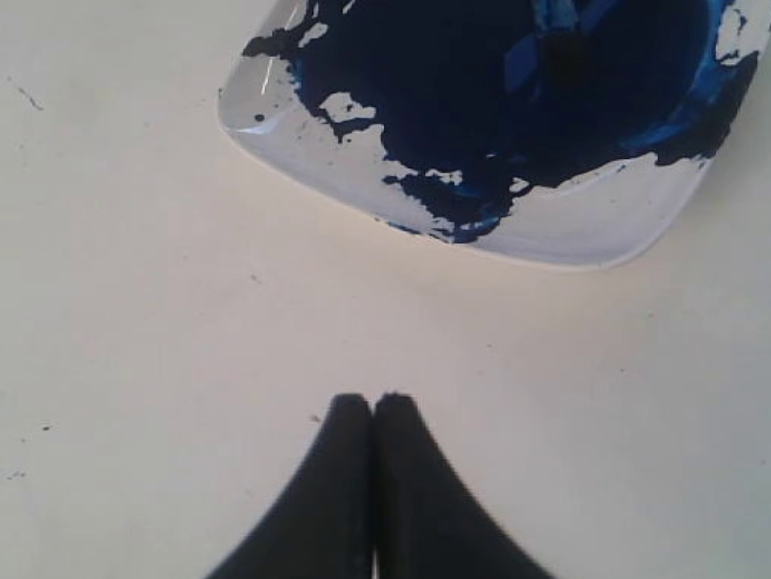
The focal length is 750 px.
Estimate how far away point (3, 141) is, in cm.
43.5
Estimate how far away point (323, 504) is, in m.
0.083
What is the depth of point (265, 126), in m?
0.379
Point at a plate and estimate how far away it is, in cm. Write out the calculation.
Location: (579, 236)
Edges: (219, 91), (745, 91)
Apparent size = 745 − 219 = 526 px
Real size ≈ 24.1 cm
Distance from the camera = focal length × real size / apparent size = 750 × 24.1 / 526 = 34.4 cm
